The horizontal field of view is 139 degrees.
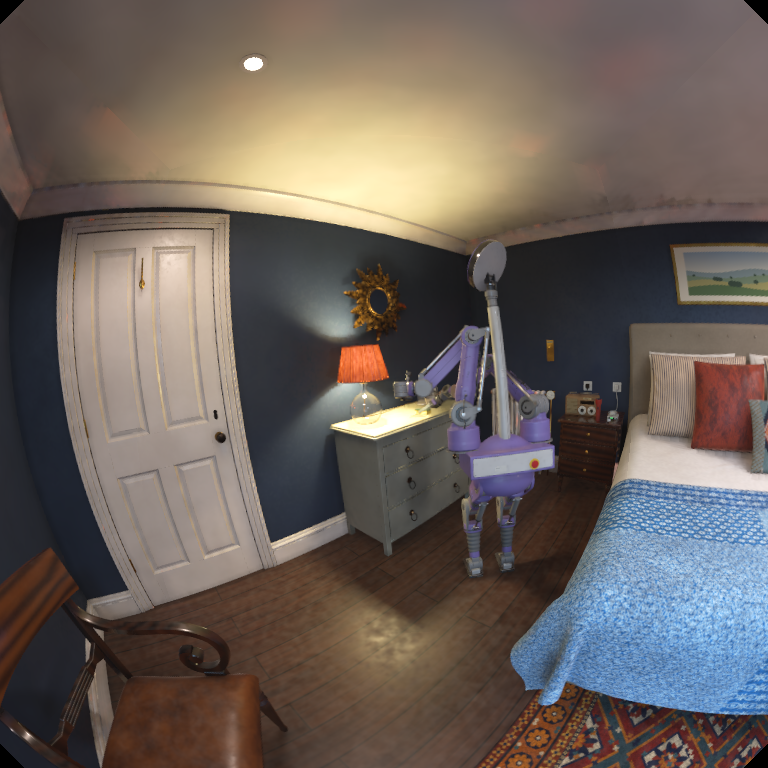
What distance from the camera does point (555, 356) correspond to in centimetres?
252.6

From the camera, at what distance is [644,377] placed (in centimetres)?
184.9

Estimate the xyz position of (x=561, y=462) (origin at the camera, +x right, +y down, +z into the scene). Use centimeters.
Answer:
(141.8, 62.7, 220.9)

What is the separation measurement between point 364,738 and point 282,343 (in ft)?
6.382

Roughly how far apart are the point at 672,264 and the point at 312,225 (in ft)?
8.865

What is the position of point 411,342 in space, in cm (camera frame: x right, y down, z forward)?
(21.8, -33.0, 249.7)

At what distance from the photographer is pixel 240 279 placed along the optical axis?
155.4 cm

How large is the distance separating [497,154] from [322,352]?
155.5 cm

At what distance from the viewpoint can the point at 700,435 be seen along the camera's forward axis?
1078 mm

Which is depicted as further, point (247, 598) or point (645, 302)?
point (645, 302)

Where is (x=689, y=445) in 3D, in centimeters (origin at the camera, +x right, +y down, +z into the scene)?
(173.8, 35.0, 118.2)

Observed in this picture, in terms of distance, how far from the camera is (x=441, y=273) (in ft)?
9.015

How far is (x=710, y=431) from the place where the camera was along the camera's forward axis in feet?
3.345

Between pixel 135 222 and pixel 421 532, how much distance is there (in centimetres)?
255.5

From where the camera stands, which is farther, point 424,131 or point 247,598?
point 247,598

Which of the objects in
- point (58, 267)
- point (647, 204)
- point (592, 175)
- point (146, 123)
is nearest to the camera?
point (146, 123)

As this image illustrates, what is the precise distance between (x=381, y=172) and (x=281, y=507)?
6.725 feet

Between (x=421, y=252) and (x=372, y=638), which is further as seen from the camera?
(x=421, y=252)

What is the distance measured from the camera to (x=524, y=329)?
8.890 feet

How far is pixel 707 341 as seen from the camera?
1416 millimetres

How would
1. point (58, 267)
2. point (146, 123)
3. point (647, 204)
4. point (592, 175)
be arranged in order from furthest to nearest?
point (647, 204), point (592, 175), point (58, 267), point (146, 123)

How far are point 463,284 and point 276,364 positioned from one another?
2.086 metres

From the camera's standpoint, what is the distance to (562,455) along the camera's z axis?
7.221 feet
